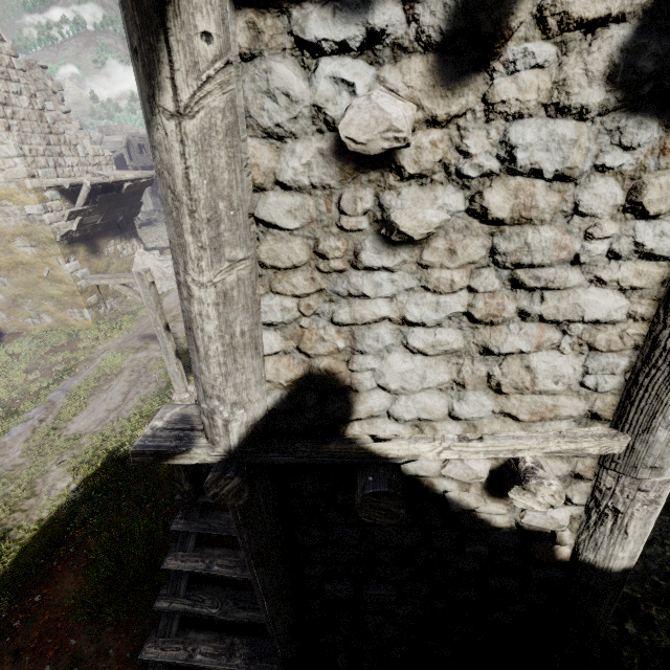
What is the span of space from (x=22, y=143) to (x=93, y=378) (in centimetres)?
949

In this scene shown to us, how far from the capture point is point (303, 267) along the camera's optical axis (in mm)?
1834

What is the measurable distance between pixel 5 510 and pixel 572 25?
473 inches

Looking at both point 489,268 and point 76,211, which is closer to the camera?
point 489,268

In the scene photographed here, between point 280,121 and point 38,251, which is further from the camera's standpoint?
point 38,251

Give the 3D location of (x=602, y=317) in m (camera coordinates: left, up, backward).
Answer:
(-1.44, 0.09, -1.80)

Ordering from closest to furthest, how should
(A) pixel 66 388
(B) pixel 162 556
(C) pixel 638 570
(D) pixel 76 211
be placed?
(C) pixel 638 570
(B) pixel 162 556
(A) pixel 66 388
(D) pixel 76 211

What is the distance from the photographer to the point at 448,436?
7.16 feet

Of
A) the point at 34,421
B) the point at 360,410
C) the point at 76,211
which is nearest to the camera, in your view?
the point at 360,410

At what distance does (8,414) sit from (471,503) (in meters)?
14.7

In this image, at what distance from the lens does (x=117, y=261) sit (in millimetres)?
17906

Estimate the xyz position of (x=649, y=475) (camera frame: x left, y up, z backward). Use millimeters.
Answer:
(-1920, -860, -2045)

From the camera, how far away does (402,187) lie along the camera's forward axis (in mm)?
1642

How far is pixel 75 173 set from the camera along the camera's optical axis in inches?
606

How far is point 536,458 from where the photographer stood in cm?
215

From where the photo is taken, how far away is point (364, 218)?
1710 mm

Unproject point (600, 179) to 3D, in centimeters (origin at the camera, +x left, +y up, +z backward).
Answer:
(-122, 72, -154)

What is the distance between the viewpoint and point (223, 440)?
2.24 meters

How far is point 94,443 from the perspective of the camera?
377 inches

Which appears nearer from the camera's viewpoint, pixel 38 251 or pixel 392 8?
pixel 392 8

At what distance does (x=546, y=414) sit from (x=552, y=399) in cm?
11

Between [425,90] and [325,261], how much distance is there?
34.6 inches

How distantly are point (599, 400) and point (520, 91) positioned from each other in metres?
1.73
